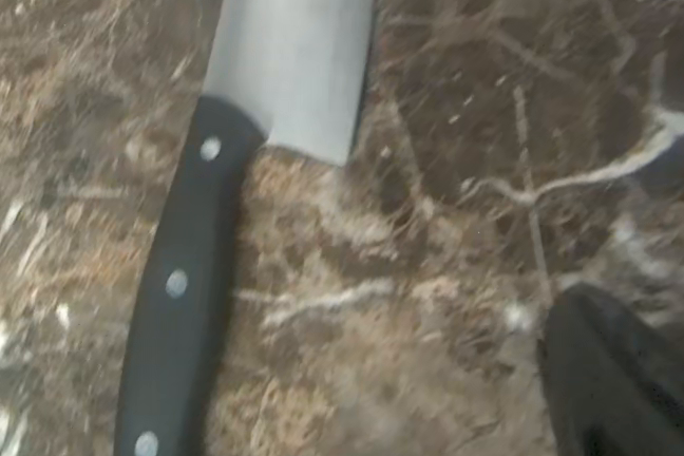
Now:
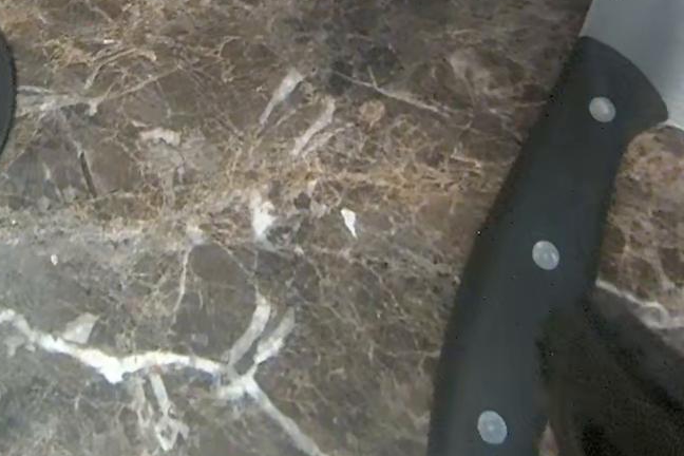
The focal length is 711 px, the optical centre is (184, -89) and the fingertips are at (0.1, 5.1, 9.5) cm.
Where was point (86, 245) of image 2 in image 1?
out of view
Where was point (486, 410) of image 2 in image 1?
[142, 433]
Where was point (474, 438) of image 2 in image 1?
out of view
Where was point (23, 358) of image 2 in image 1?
out of view
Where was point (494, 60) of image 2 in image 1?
[157, 137]
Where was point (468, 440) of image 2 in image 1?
out of view
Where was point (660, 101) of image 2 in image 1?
[257, 127]
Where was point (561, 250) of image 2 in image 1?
[189, 275]
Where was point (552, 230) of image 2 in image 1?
[181, 261]
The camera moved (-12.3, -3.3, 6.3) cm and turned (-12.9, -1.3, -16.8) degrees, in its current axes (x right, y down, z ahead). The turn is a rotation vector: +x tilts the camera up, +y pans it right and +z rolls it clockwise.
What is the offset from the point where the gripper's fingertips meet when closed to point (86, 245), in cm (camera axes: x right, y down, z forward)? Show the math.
Same point in image 1: out of view, so can't triangulate
Estimated depth ≈ 24.8 cm
Right of the camera ≈ -3.4 cm
Down from the camera ≈ 10.9 cm
From the fingertips = (right, down, depth) - fingertips = (-3.4, 10.9, 24.8) - (0.1, 5.1, 9.5) = (-3.5, 5.8, 15.3) cm
Between the fingers? no
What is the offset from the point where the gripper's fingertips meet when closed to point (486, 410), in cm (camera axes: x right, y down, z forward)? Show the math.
Same point in image 1: (142, 433)
Lens distortion: small
Corrected for the turn = (142, 433) rotated by (12.9, 1.3, 16.8) degrees = (53, 193)
Shift in x = 53 - 486 = -433 px
Pixels from centre = 53 - 184 = -131 px
Depth = (focal length * move right - pixels from centre * move ahead) / shift = (711 * (-12.3) - (-131) * 6.3) / (-433) = (-8745.3 - (-825.3)) / (-433) = -7920 / (-433) = 18.3 cm
Right of the camera ≈ 7.8 cm
Down from the camera ≈ 12.0 cm
From the fingertips = (right, down, depth) - fingertips = (7.8, 12.0, 18.3) - (0.1, 5.1, 9.5) = (7.7, 6.9, 8.8) cm
Between the fingers? no
